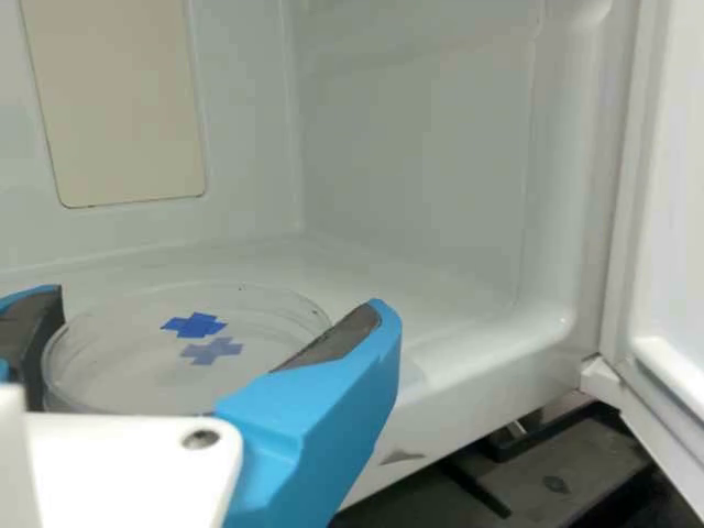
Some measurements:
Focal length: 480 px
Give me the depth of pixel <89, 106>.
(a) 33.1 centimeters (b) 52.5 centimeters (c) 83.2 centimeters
(a) 33.1 centimeters

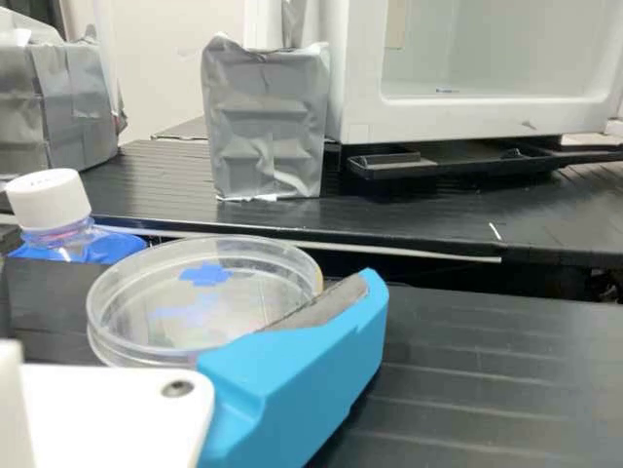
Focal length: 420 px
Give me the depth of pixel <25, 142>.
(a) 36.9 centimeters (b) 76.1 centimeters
(a) 36.9 centimeters

